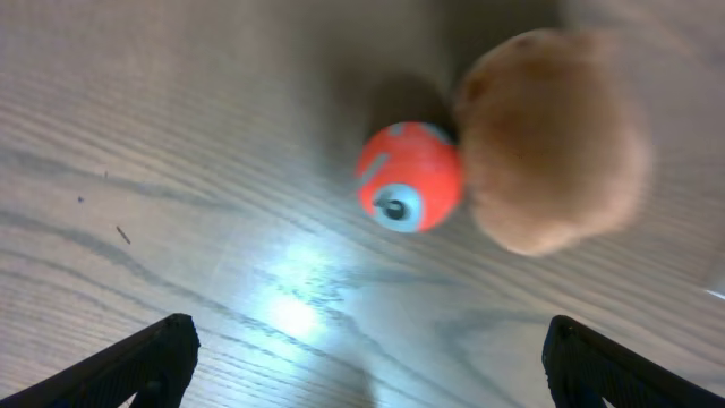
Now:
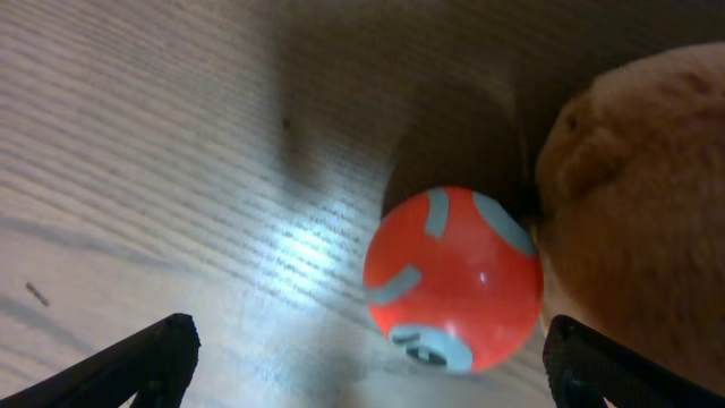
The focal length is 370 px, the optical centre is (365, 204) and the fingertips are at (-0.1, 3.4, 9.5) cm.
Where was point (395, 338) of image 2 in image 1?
[375, 202]
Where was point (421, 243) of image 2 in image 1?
[387, 140]
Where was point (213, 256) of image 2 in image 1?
[252, 196]
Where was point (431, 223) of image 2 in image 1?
[392, 131]
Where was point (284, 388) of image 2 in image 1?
[301, 300]
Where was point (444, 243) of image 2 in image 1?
[401, 139]
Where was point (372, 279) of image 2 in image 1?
[360, 171]
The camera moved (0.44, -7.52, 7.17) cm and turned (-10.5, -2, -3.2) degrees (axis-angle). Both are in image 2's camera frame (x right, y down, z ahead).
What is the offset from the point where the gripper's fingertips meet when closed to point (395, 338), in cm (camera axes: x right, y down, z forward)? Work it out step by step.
Same point in image 1: (375, 202)
Lens distortion: small
Without the rotation = (375, 202) rotated by (10.5, 2, 3.2) degrees = (390, 134)
Disparity in y = 134 − 338 = -204 px
Pixels from centre = 134 − 204 = -70 px
Depth = (focal length × move down − pixels from centre × move ahead) / disparity = (370 × (-7.52) − (-70) × 7.17) / (-204) = (-2782.4 − (-501.9)) / (-204) = -2280.5 / (-204) = 11.2 cm
Right of the camera = (x − centre x) × depth / focal length = (395 − 365) × 11.2 / 370 = 0.9 cm
Down from the camera = (y − centre y) × depth / focal length = (338 − 204) × 11.2 / 370 = 4.1 cm
Offset = (right, down, depth) − fingertips = (0.9, 4.1, 11.2) − (-0.1, 3.4, 9.5) = (1.0, 0.7, 1.7) cm
Between the fingers? maybe
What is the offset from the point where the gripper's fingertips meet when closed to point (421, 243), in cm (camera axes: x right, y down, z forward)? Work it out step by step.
Same point in image 1: (387, 140)
Lens distortion: small
Without the rotation = (387, 140) rotated by (10.5, 2, 3.2) degrees = (407, 69)
Disparity in y = 69 − 243 = -174 px
Pixels from centre = 69 − 204 = -135 px
Depth = (focal length × move down − pixels from centre × move ahead) / disparity = (370 × (-7.52) − (-135) × 7.17) / (-174) = (-2782.4 − (-967.95)) / (-174) = -1814.45 / (-174) = 10.4 cm
Right of the camera = (x − centre x) × depth / focal length = (421 − 365) × 10.4 / 370 = 1.6 cm
Down from the camera = (y − centre y) × depth / focal length = (243 − 204) × 10.4 / 370 = 1.1 cm
Offset = (right, down, depth) − fingertips = (1.6, 1.1, 10.4) − (-0.1, 3.4, 9.5) = (1.7, -2.3, 0.9) cm
Between the fingers? no
